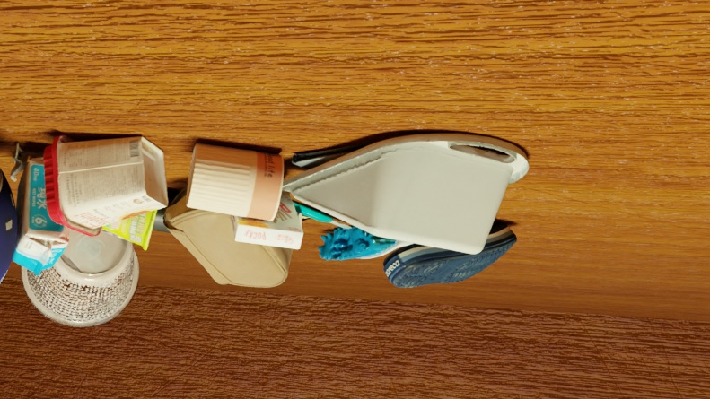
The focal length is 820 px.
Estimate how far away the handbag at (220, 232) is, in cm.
124.0
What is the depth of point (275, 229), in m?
1.06
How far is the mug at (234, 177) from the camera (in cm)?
101.0
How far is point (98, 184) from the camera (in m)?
0.96
